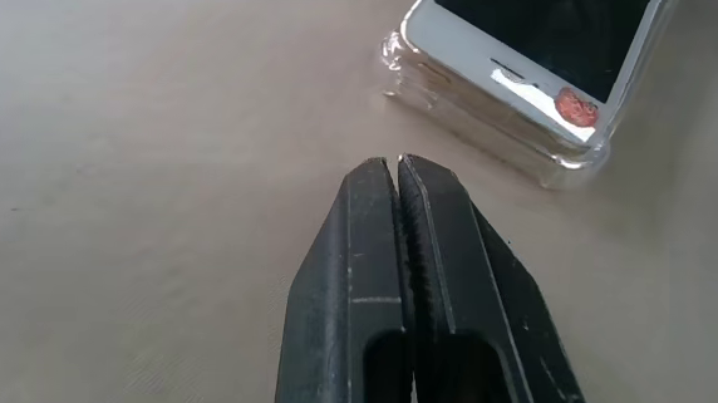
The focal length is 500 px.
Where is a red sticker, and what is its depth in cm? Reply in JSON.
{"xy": [580, 112], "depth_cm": 11.4}
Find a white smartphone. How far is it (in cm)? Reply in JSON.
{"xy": [519, 24], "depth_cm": 12.5}
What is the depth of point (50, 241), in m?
0.098
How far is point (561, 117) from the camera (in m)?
0.113
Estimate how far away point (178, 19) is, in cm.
13.5
